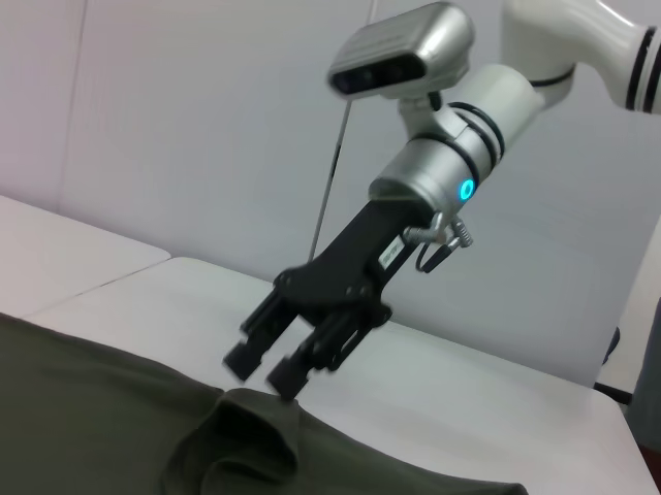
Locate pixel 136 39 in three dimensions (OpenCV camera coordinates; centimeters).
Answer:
(-24.3, -27.8, 82.9)

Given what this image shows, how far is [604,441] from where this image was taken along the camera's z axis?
62.7 centimetres

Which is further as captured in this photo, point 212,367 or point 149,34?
point 149,34

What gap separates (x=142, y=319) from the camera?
2.097ft

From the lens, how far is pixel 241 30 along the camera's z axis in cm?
79.5

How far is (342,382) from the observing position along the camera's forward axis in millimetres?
611

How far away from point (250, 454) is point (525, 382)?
40.4 cm

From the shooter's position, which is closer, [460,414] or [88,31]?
[460,414]

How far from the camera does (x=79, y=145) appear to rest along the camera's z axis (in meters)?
0.882

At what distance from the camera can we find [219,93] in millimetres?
820

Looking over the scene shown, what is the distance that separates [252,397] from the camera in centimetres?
46.4

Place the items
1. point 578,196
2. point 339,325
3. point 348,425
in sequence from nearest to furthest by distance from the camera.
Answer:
point 339,325 < point 348,425 < point 578,196

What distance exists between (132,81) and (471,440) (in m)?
0.619

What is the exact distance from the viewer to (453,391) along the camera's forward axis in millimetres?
654

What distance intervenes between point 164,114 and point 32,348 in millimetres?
412

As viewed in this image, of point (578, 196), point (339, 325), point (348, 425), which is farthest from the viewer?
point (578, 196)

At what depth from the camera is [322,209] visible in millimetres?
823

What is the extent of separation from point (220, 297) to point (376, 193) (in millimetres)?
364

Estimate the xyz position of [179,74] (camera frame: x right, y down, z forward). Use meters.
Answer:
(-0.188, -0.232, 0.826)

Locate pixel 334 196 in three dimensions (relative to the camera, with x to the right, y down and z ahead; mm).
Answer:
(14, -72, 816)

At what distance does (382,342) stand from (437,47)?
43.3 cm

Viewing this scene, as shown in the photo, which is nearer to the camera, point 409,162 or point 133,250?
point 409,162

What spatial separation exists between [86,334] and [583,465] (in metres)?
0.463
